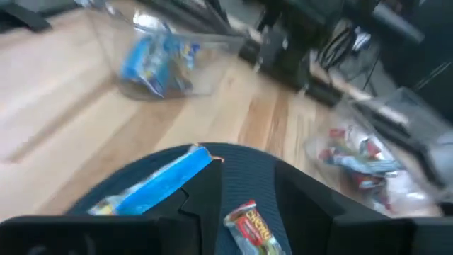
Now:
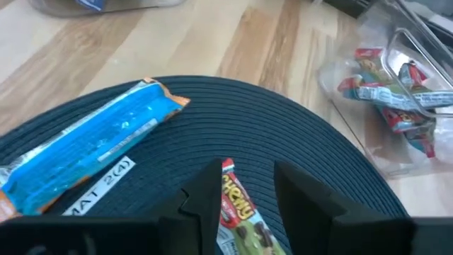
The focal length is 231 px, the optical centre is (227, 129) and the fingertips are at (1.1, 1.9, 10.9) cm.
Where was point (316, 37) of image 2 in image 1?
[301, 119]
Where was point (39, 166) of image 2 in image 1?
[140, 196]
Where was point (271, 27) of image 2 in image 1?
[270, 110]
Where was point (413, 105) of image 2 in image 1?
[370, 170]
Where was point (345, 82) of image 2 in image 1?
[323, 152]
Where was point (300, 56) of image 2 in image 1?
[291, 132]
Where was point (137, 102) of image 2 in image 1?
[194, 159]
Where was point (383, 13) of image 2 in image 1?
[345, 109]
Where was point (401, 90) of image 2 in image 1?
[361, 159]
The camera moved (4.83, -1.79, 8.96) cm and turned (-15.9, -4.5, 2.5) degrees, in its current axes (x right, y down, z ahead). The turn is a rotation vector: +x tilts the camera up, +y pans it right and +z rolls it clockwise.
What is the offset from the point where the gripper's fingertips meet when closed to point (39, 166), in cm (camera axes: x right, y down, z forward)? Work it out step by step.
In image 1: (140, 196)
Lens distortion: small
Corrected for the turn = (140, 196) rotated by (15.9, 4.5, -2.5) degrees = (165, 132)
Parallax in x = 165 - 39 = 126 px
Pixels from centre = 165 - 227 = -62 px
Depth = (focal length · move right - pixels from centre · move ahead) / parallax = (231 · 4.83 - (-62) · 8.96) / 126 = (1115.73 - (-555.52)) / 126 = 1671.25 / 126 = 13.3 cm
Right of the camera ≈ -11.0 cm
Down from the camera ≈ 2.1 cm
From the fingertips = (right, down, depth) - fingertips = (-11.0, 2.1, 13.3) - (1.1, 1.9, 10.9) = (-12.1, 0.2, 2.4) cm
Would the fingertips close on that exact spot? no
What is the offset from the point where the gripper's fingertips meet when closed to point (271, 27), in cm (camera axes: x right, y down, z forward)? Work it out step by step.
In image 1: (270, 110)
Lens distortion: small
Corrected for the turn = (270, 110) rotated by (15.9, 4.5, -2.5) degrees = (290, 39)
Parallax in x = 290 - 271 = 19 px
Pixels from centre = 290 - 227 = 63 px
Depth = (focal length · move right - pixels from centre · move ahead) / parallax = (231 · 4.83 - 63 · 8.96) / 19 = (1115.73 - 564.48) / 19 = 551.25 / 19 = 29.0 cm
Right of the camera ≈ 5.5 cm
Down from the camera ≈ -13.0 cm
From the fingertips = (right, down, depth) - fingertips = (5.5, -13.0, 29.0) - (1.1, 1.9, 10.9) = (4.4, -14.9, 18.1) cm
Would the fingertips close on that exact spot? no
